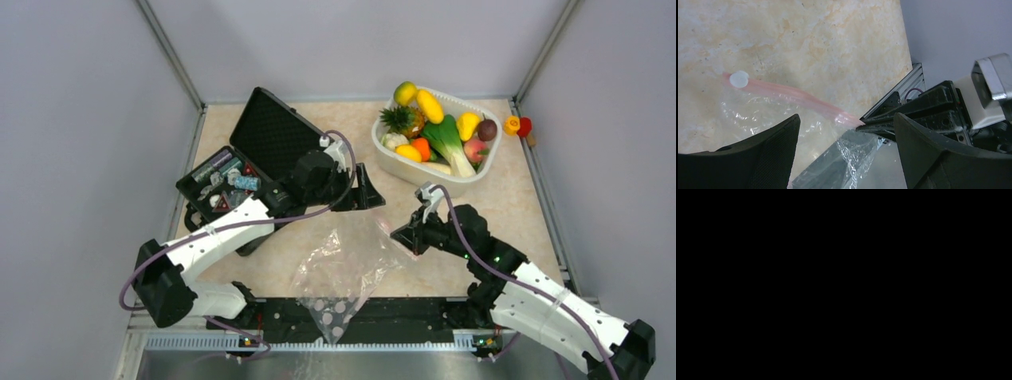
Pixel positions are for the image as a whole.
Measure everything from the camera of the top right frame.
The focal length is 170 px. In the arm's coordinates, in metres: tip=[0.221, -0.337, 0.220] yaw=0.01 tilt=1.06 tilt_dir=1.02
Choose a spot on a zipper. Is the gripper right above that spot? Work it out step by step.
Zipper: pixel (796, 95)
Going straight down, the gripper lands at: (767, 101)
Offset right in the picture ≈ 0.055 m
Offset up in the picture ≈ 0.011 m
Picture right, in the arm's axes = (cos(yaw), sin(yaw)) = (cos(0.01), sin(0.01)) = (1.000, 0.010)
Picture up, in the arm's axes = (-sin(yaw), cos(yaw)) = (-0.010, 1.000)
Move = offset right * picture right + offset up * picture up = 0.055 * (1.000, 0.010) + 0.011 * (-0.010, 1.000) = (0.055, 0.012) m
Target = tip + move = (0.221, -0.337) + (0.055, 0.012) = (0.276, -0.325) m
Length of the move = sqrt(0.055^2 + 0.012^2) = 0.056 m
Lined up (within 0.02 m)? 0.056 >= 0.02, so no
